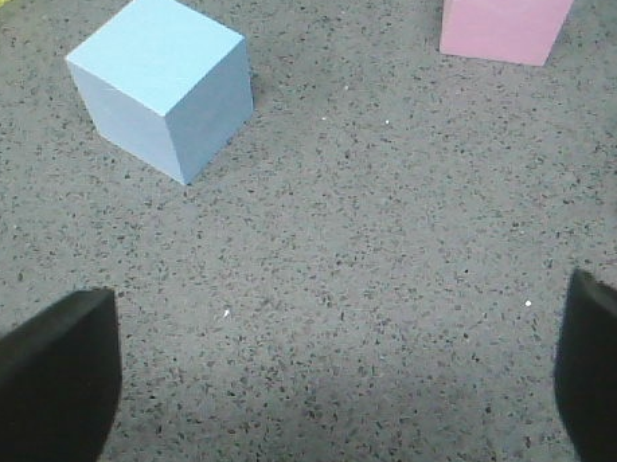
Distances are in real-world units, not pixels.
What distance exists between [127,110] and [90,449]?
0.782 feet

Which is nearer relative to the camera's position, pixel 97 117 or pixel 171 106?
pixel 171 106

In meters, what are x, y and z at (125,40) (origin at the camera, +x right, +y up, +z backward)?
(-0.086, 0.090, -0.311)

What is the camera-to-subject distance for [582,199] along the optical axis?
340 millimetres

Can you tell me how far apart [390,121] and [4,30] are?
23.5cm

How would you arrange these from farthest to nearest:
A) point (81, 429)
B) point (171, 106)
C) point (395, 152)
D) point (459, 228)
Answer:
point (395, 152)
point (459, 228)
point (171, 106)
point (81, 429)

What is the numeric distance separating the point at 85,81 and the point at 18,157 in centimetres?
6.9

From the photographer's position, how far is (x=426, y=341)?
0.306 meters

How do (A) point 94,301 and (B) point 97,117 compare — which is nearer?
(A) point 94,301

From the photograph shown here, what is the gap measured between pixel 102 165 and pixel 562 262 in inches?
9.45

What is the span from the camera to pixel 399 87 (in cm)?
37.4

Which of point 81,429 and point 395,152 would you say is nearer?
point 81,429

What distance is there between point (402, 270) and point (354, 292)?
2.6cm

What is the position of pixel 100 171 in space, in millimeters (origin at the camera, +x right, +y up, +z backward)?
(-108, 32, -349)

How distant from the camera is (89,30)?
1.295ft

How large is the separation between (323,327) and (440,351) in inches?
2.14

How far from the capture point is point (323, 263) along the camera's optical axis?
32.4 cm

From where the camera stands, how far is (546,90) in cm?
37.3

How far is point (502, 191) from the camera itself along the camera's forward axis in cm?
34.2

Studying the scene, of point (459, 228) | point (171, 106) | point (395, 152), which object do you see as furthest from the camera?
point (395, 152)

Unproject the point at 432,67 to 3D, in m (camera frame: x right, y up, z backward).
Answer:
(0.073, 0.097, -0.381)

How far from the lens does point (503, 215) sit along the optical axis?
336 mm

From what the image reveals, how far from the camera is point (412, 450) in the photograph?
0.933ft
